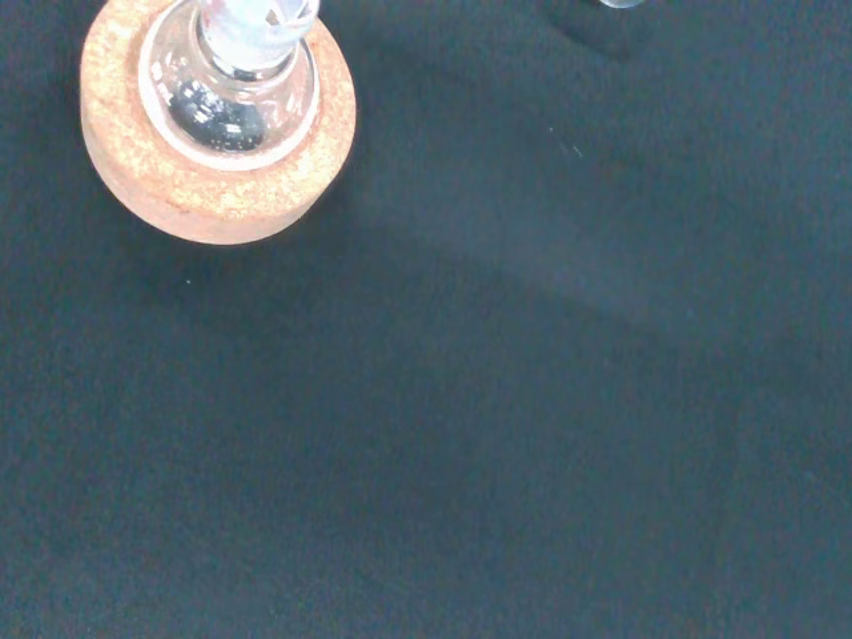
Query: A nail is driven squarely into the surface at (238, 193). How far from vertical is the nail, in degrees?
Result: 12
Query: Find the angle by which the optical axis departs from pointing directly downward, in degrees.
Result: 25
